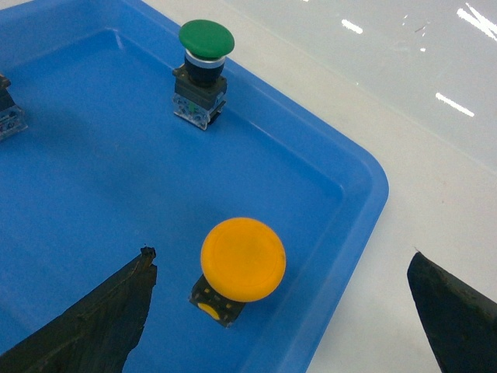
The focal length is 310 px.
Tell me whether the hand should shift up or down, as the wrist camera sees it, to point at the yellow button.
down
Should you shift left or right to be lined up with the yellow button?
left
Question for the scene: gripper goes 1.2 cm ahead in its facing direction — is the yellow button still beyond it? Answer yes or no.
yes
